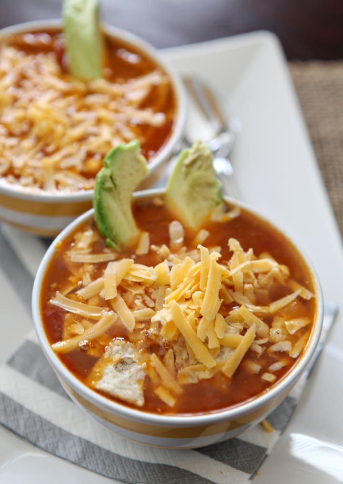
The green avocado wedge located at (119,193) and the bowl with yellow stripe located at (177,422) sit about 0.124 meters from each other.
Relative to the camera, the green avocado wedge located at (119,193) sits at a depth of 0.460 meters.
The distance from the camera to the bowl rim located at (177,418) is 0.390 meters.
